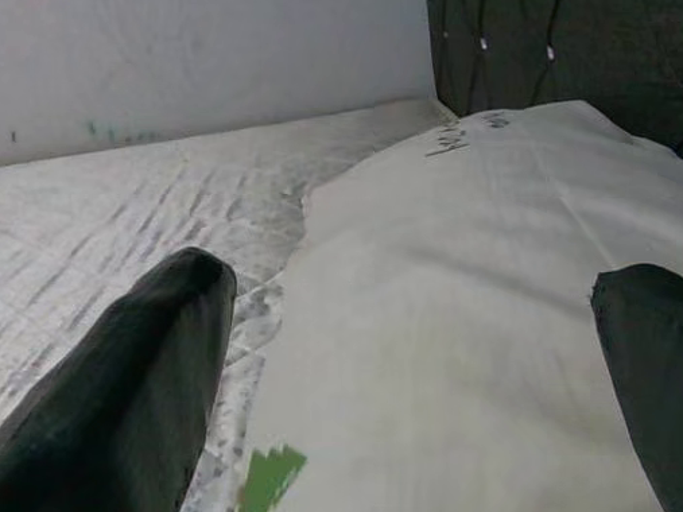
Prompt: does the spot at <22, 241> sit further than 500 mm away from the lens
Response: Yep

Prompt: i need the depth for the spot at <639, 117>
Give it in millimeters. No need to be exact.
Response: 464 mm

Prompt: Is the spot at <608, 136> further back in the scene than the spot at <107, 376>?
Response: Yep

